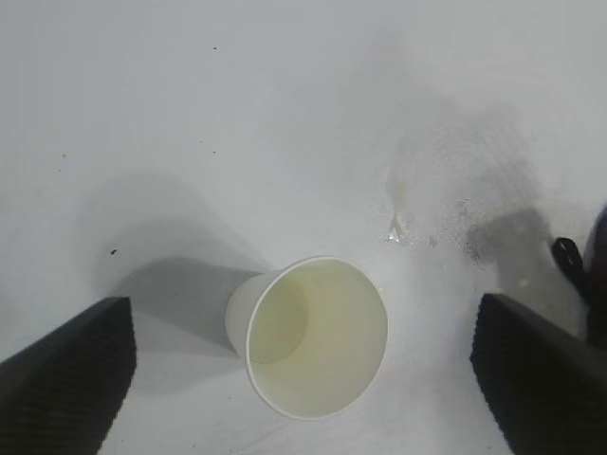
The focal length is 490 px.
From the camera, how far is the spot at (332, 19)?
Answer:
13.4 inches
Report the depth value at the spot at (455, 442).
Answer:
14.1 inches
How far away does the spot at (419, 320) sit from the point where this was shot?
Answer:
13.9 inches
